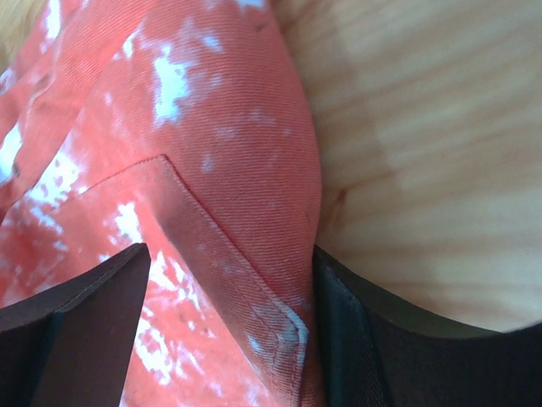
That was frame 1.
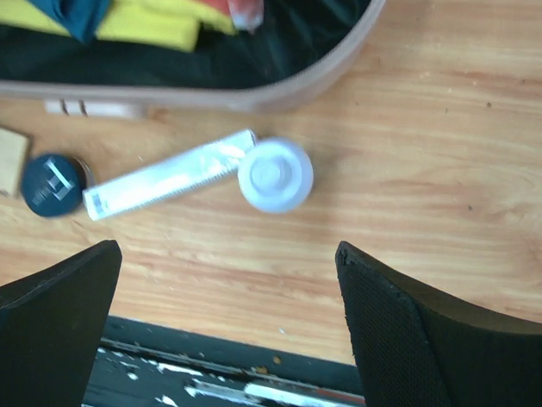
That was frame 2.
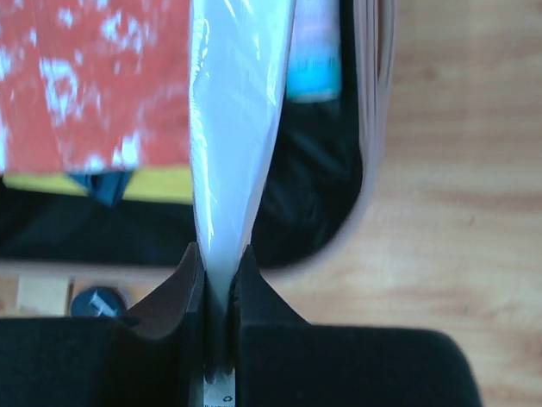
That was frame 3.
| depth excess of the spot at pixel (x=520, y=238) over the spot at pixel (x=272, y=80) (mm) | 229 |
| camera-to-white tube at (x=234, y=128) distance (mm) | 118 |
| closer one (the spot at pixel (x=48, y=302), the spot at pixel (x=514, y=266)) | spot at pixel (x=514, y=266) |
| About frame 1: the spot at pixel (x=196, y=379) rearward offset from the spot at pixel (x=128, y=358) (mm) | 57 |
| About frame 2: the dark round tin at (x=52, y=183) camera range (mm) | 332 |
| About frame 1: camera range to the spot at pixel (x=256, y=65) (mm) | 121 |
